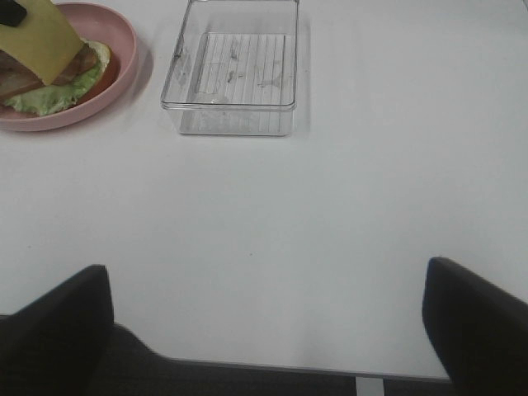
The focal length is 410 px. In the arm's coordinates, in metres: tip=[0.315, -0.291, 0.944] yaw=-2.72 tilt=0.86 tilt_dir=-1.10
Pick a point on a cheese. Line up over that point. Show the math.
Cheese: at (44, 43)
Going straight down, the gripper lands at: (272, 360)
Offset right in the image ~ -0.227 m
Offset up in the image ~ 0.299 m
Image right, in the arm's axes = (cos(yaw), sin(yaw)) = (cos(-2.72), sin(-2.72)) = (-0.912, -0.409)
Image up, in the arm's axes = (-sin(yaw), cos(yaw)) = (0.409, -0.912)
Move = offset right * image right + offset up * image up = -0.227 * (-0.912, -0.409) + 0.299 * (0.409, -0.912) = (0.329, -0.180) m
New position = tip + move = (0.315, -0.291) + (0.329, -0.180) = (0.644, -0.471) m
Distance to move = sqrt(0.329**2 + (-0.180)**2) = 0.375 m
Lined up already (within 0.02 m)? 0.375 >= 0.02, so no
